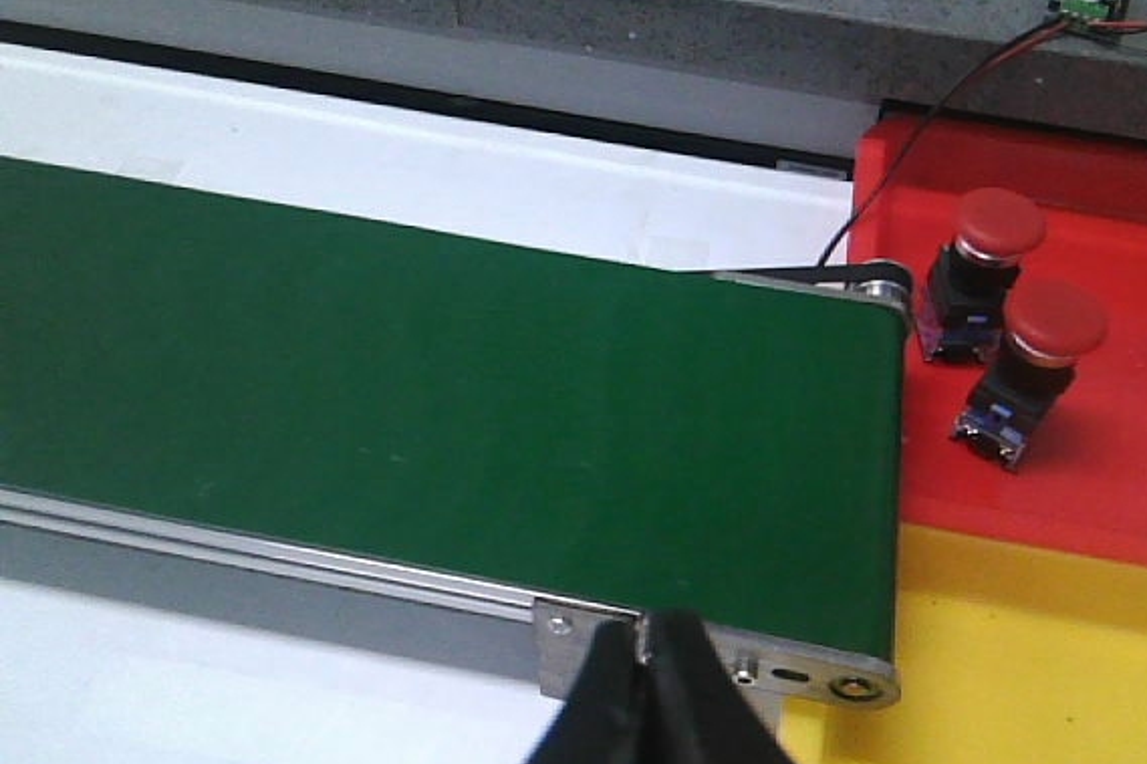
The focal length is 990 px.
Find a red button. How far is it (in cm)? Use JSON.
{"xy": [1000, 224], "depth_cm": 40.8}
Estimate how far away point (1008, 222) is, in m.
0.408
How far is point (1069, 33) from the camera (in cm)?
46.0
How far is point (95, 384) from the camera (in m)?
0.346
